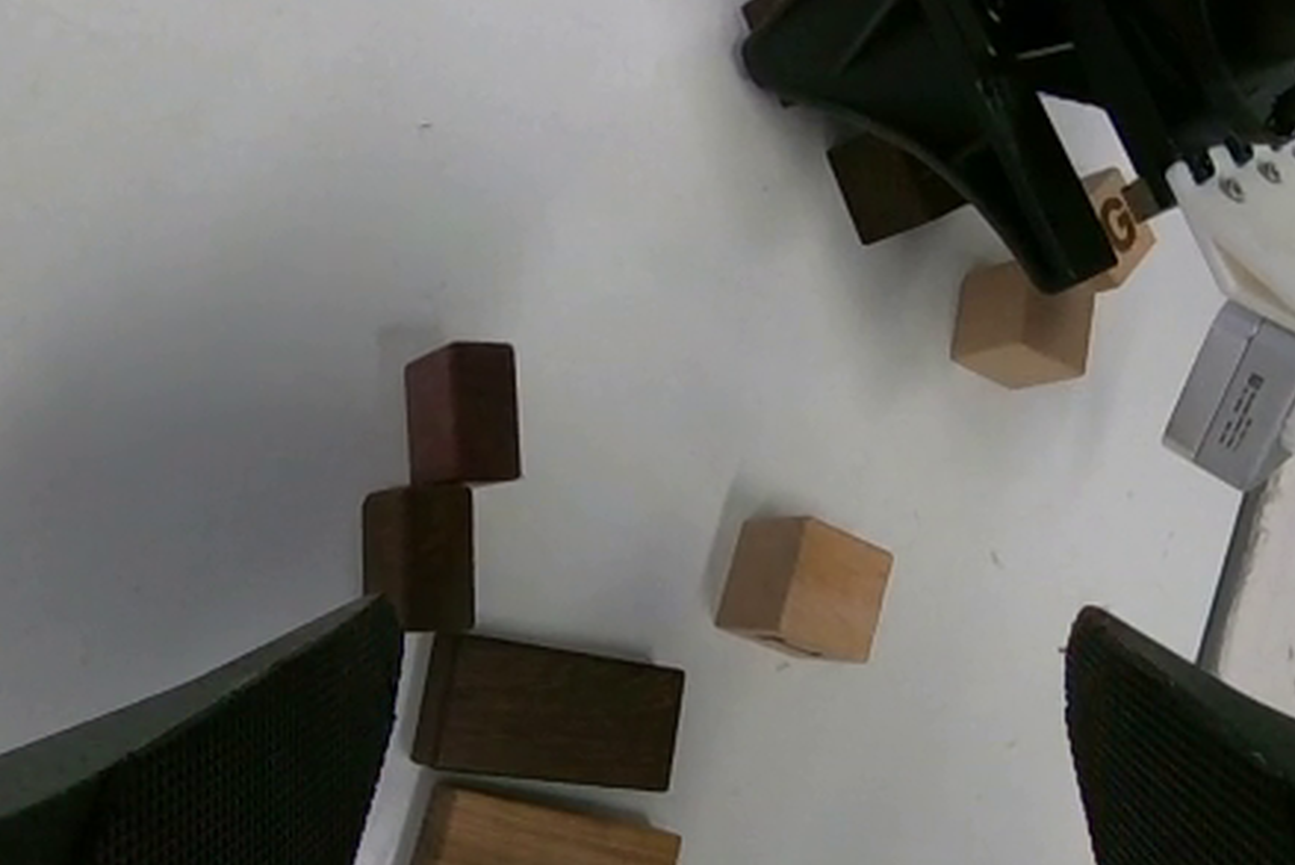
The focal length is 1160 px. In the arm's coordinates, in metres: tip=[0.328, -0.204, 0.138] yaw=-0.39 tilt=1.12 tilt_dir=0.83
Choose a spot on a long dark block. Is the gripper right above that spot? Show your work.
Long dark block: pixel (547, 712)
Spot straight below the gripper: (458, 626)
Offset right in the picture ≈ 0.026 m
Offset up in the picture ≈ -0.019 m
Picture right, in the arm's axes = (cos(yaw), sin(yaw)) = (cos(-0.39), sin(-0.39)) = (0.925, -0.380)
Picture up, in the arm's axes = (-sin(yaw), cos(yaw)) = (0.380, 0.925)
Move = offset right · picture right + offset up · picture up = 0.026 · (0.925, -0.380) + (-0.019) · (0.380, 0.925) = (0.017, -0.027) m
Target = tip + move = (0.328, -0.204) + (0.017, -0.027) = (0.345, -0.231) m
Distance to move = √(0.017² + (-0.027)²) = 0.032 m
Lined up (within 0.02 m)? 0.032 ≥ 0.02, so no
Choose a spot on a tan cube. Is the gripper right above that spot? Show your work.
Tan cube: pixel (800, 586)
Spot straight below the gripper: (458, 626)
Offset right in the picture ≈ 0.086 m
Offset up in the picture ≈ 0.010 m
Picture right, in the arm's axes = (cos(yaw), sin(yaw)) = (cos(-0.39), sin(-0.39)) = (0.925, -0.380)
Picture up, in the arm's axes = (-sin(yaw), cos(yaw)) = (0.380, 0.925)
Move = offset right · picture right + offset up · picture up = 0.086 · (0.925, -0.380) + 0.010 · (0.380, 0.925) = (0.083, -0.023) m
Target = tip + move = (0.328, -0.204) + (0.083, -0.023) = (0.411, -0.227) m
Distance to move = √(0.083² + (-0.023)²) = 0.086 m
Lined up (within 0.02 m)? 0.086 ≥ 0.02, so no
